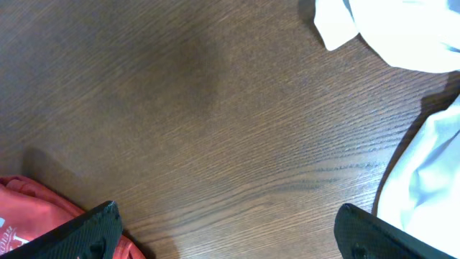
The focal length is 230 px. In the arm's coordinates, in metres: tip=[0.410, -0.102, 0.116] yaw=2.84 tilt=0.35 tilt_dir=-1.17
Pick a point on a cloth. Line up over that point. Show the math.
Cloth: at (36, 211)
Spot straight below the gripper: (259, 144)
Error right in the picture ~ -0.244 m
Error up in the picture ~ -0.085 m
Picture right, in the arm's axes = (cos(yaw), sin(yaw)) = (cos(2.84), sin(2.84)) = (-0.955, 0.297)
Picture up, in the arm's axes = (-sin(yaw), cos(yaw)) = (-0.297, -0.955)
Move = error right * picture right + error up * picture up = -0.244 * (-0.955, 0.297) + (-0.085) * (-0.297, -0.955) = (0.258, 0.009) m
New position = tip + move = (0.410, -0.102) + (0.258, 0.009) = (0.668, -0.093) m
Length of the move = sqrt(0.258**2 + 0.009**2) = 0.258 m
Already lined up (within 0.02 m)? 0.258 >= 0.02, so no
